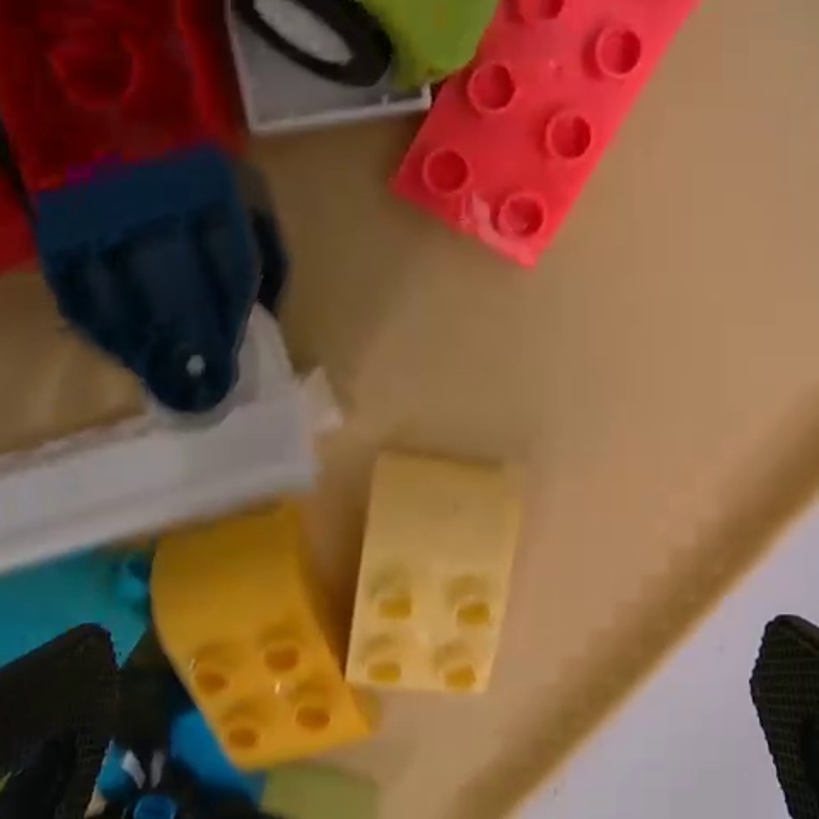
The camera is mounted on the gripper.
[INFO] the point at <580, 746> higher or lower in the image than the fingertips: Lower.
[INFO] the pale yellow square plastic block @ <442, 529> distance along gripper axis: 45mm.
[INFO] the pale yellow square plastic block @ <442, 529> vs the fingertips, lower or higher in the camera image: Higher.
